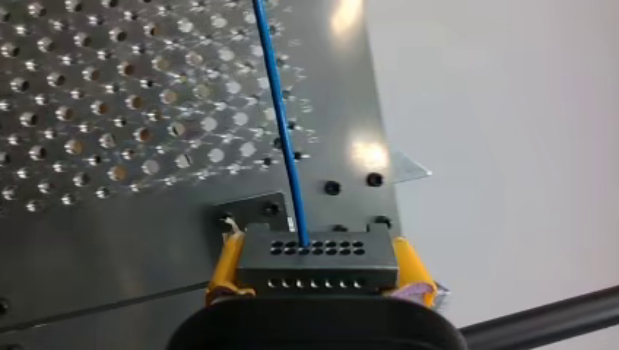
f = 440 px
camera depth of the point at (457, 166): 13.0 in.
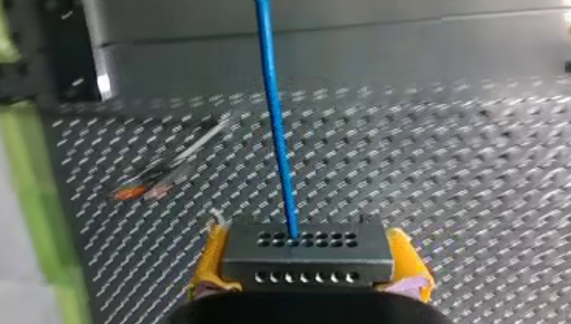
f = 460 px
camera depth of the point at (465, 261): 17.7 in.
